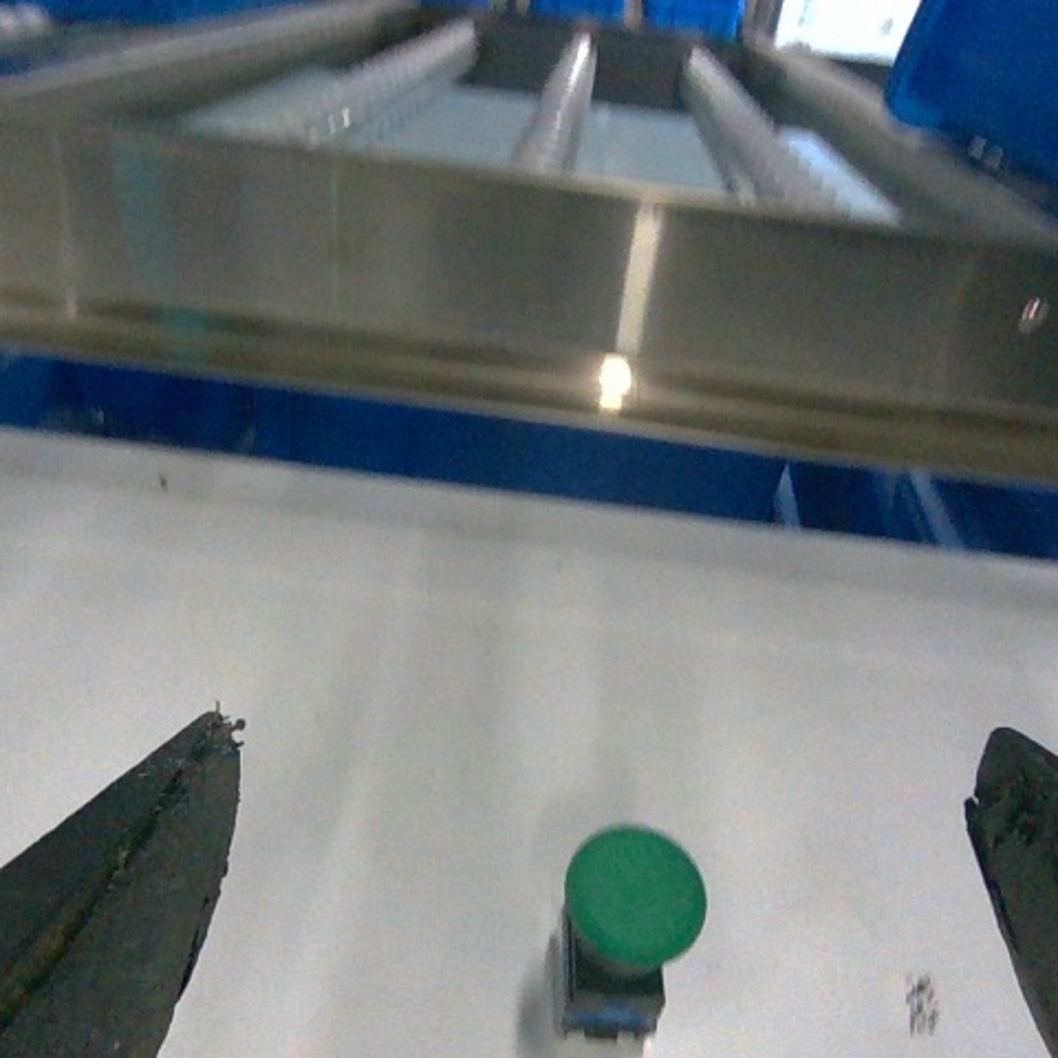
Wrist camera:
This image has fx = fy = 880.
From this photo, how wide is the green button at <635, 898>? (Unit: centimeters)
3.6 centimeters
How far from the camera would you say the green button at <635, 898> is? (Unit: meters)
0.226 meters
